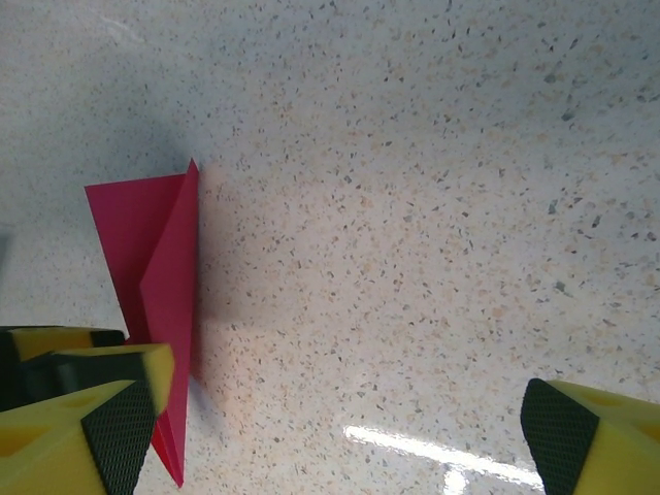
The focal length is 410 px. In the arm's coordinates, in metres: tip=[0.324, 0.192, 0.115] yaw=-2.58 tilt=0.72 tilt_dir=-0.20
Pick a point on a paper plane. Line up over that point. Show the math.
Paper plane: pixel (156, 269)
Where the gripper would land: (464, 330)
Offset right in the image ≈ -0.161 m
Offset up in the image ≈ 0.028 m
Image right, in the arm's axes = (cos(yaw), sin(yaw)) = (cos(-2.58), sin(-2.58)) = (-0.846, -0.533)
Image up, in the arm's axes = (-sin(yaw), cos(yaw)) = (0.533, -0.846)
Move = offset right × image right + offset up × image up = -0.161 × (-0.846, -0.533) + 0.028 × (0.533, -0.846) = (0.151, 0.062) m
Target = tip + move = (0.324, 0.192) + (0.151, 0.062) = (0.475, 0.254) m
Length of the move = √(0.151² + 0.062²) = 0.163 m
Lined up before moving (within 0.02 m)? 0.163 ≥ 0.02, so no
